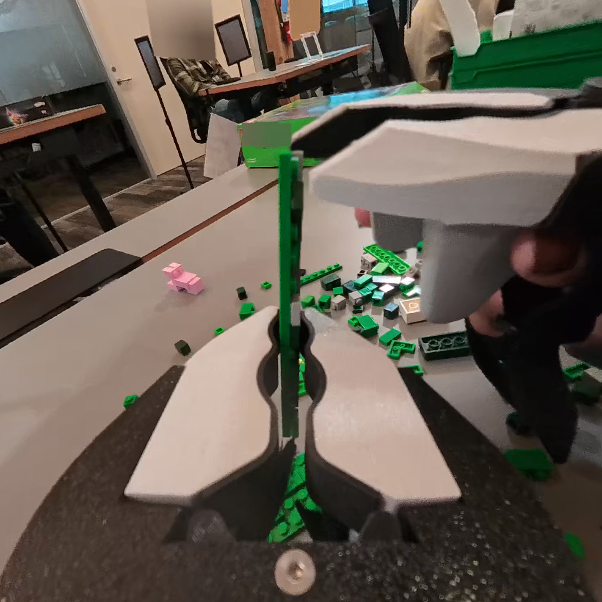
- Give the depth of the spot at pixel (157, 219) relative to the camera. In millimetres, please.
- Maybe 565 mm.
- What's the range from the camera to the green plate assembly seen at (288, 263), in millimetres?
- Approximately 101 mm.
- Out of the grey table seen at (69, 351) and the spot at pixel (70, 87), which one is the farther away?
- The spot at pixel (70, 87), it's more distant.
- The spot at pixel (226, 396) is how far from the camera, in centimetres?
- I'd say 8.3 cm.
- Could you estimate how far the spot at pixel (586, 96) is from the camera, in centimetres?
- Around 12.6 cm.
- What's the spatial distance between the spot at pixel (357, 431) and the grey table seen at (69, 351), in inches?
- 12.7 in or so.
